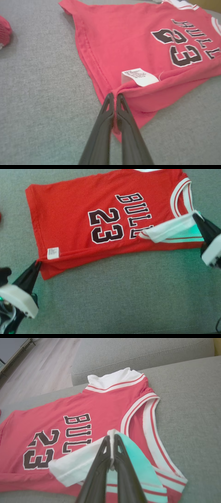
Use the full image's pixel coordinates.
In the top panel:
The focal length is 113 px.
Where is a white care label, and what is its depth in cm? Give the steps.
Location: (139, 77)
Edge pixels: (121, 75), (158, 79)
Apparent span = √((158 - 121)² + (79 - 75)²) = 37 px
Real span ≈ 3.9 cm
Distance from the camera = focal length × real span / apparent span = 113 × 3.9 / 37 = 11.9 cm
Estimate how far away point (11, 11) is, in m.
0.178
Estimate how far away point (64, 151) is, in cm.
10.6
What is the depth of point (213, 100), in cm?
17.6
